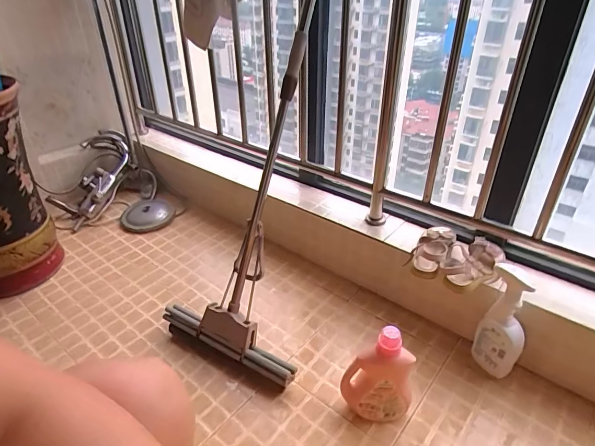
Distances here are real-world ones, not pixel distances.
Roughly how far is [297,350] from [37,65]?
4.496 feet

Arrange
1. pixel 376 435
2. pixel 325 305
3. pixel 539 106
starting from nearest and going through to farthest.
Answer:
pixel 376 435 → pixel 539 106 → pixel 325 305

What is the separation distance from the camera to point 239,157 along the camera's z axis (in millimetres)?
1580

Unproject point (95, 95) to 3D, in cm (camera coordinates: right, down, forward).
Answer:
(-80.5, -50.9, 160.2)

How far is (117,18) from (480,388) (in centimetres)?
168.3

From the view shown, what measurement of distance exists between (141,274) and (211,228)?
0.315m

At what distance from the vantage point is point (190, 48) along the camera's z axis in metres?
1.364

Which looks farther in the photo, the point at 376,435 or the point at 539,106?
the point at 539,106

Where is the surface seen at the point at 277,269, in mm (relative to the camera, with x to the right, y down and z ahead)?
(-67, 158, 1370)

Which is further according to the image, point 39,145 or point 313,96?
point 39,145

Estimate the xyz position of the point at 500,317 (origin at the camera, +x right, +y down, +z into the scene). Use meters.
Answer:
(0.461, 0.216, 0.913)

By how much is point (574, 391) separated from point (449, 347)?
0.282 metres

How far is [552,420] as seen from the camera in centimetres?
90.6

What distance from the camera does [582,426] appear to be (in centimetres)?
88.6

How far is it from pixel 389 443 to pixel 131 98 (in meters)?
1.548

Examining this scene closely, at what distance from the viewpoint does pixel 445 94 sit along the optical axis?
3.466ft

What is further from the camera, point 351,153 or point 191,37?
point 191,37

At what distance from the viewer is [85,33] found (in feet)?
4.810

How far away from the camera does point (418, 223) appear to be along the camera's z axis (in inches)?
47.51

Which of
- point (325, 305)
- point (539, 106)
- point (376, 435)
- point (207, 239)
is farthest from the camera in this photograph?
point (207, 239)

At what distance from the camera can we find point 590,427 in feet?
2.888

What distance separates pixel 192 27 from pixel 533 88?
94.9cm

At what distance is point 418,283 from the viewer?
1.086 m
